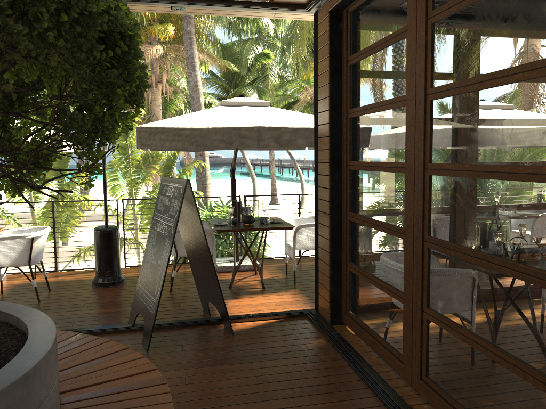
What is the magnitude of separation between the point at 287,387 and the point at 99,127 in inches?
95.8

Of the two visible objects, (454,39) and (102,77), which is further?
(454,39)

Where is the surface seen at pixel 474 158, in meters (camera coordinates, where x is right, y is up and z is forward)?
(1.05, 0.19, 2.47)

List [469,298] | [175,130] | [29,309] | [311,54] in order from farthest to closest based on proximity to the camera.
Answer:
[311,54]
[175,130]
[469,298]
[29,309]

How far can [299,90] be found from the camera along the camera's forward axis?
3652 cm

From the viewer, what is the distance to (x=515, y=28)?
2.15m

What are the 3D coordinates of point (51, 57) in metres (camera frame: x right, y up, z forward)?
(-0.52, 0.33, 1.12)

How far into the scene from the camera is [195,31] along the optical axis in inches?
814

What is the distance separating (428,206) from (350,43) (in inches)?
71.7

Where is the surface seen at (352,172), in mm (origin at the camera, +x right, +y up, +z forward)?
(688, 202, 4110)

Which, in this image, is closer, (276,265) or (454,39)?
(454,39)

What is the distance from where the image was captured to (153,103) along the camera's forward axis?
19.8 metres

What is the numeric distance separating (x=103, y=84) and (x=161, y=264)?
275cm

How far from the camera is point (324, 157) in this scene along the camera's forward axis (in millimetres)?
4370

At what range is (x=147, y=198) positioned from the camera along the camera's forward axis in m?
6.76

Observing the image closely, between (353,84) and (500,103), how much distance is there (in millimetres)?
1880

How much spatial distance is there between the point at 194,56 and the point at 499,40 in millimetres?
11261

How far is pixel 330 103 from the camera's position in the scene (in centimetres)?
421

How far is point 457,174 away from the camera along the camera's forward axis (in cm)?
260

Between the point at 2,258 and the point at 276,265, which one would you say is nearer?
the point at 2,258

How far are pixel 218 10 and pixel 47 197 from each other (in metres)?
49.7

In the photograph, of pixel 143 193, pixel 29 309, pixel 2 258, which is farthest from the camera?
pixel 143 193

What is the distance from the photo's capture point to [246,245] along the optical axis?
5892 millimetres
